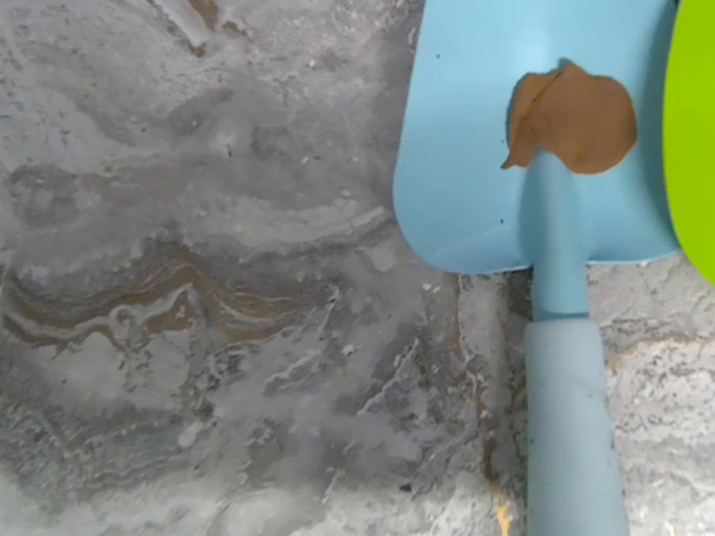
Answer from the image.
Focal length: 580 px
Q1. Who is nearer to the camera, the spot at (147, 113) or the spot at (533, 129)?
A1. It looks like the spot at (533, 129) is nearer.

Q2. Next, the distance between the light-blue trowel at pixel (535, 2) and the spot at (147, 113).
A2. The distance is about 10.0 centimetres.

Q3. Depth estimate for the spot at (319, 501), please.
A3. Close to 14.9 centimetres.

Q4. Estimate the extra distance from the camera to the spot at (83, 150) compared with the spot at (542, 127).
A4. My estimate is 3.7 centimetres.

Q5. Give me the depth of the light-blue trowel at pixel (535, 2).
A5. It's 12.6 centimetres away.

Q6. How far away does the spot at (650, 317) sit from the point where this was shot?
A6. 12.8 centimetres or so.

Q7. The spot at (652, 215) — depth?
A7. 12.6 centimetres or so.

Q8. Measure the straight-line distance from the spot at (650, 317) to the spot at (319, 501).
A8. It's about 9.2 centimetres.

